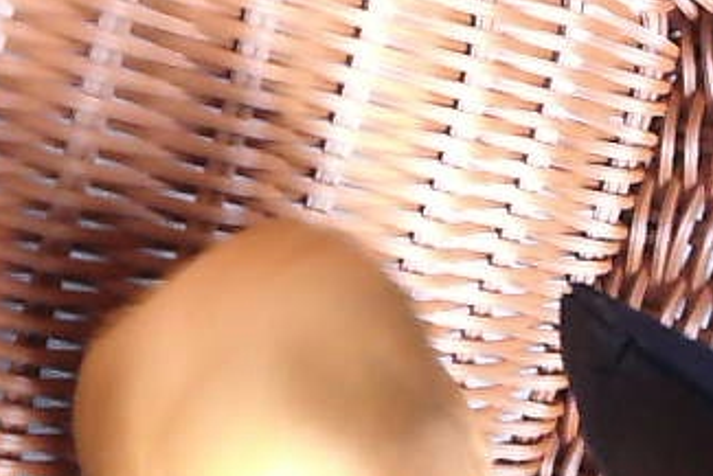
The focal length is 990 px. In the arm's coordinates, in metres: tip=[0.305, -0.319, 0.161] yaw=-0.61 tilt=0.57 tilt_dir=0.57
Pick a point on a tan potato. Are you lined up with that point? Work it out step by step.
Tan potato: pixel (281, 459)
Going straight down, the gripper lands at: (237, 321)
Error right in the image ≈ 0.003 m
Error up in the image ≈ -0.016 m
Image right, in the arm's axes = (cos(yaw), sin(yaw)) = (cos(-0.61), sin(-0.61)) = (0.820, -0.573)
Image up, in the arm's axes = (-sin(yaw), cos(yaw)) = (0.573, 0.820)
Move = error right × image right + error up × image up = 0.003 × (0.820, -0.573) + (-0.016) × (0.573, 0.820) = (-0.007, -0.015) m
New position = tip + move = (0.305, -0.319) + (-0.007, -0.015) = (0.298, -0.334) m
Distance to move = √((-0.007)² + (-0.015)²) = 0.017 m
Lined up (within 0.02 m)? 0.017 < 0.02, so yes
